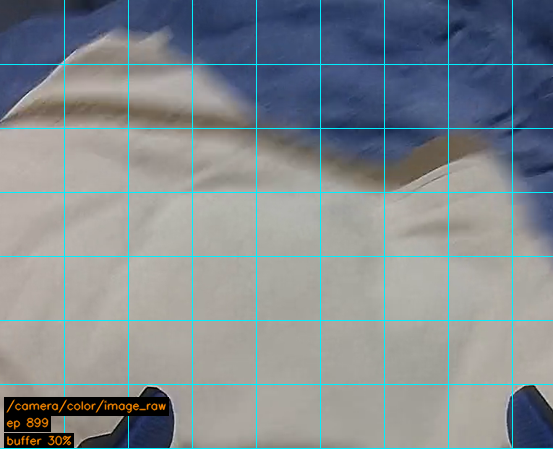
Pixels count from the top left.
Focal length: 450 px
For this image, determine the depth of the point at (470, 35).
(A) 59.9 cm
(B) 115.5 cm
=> (A)
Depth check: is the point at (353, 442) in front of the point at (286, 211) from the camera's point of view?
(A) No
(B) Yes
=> (B)
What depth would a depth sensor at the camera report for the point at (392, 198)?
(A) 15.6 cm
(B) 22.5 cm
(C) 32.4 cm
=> (B)
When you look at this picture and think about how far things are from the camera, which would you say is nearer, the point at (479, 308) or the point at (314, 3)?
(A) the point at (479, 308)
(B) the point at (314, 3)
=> (A)
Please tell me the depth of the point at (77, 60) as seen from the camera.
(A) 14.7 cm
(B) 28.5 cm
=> (B)
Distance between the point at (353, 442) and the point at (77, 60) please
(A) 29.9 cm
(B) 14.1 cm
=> (A)
